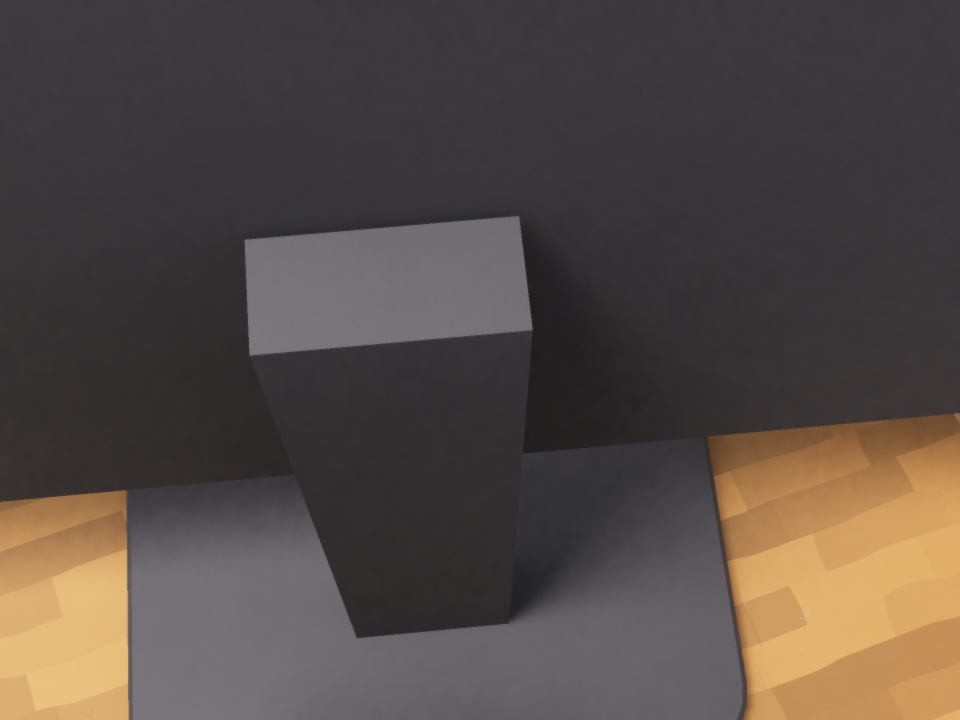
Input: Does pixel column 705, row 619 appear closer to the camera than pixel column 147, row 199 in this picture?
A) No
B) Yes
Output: A)
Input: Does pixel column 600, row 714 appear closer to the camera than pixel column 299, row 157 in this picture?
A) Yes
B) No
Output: B)
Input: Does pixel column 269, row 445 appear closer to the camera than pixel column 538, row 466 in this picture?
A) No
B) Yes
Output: B)
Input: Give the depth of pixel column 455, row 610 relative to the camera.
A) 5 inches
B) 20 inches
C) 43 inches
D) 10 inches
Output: B)
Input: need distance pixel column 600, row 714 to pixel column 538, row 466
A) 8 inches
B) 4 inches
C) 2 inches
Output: B)
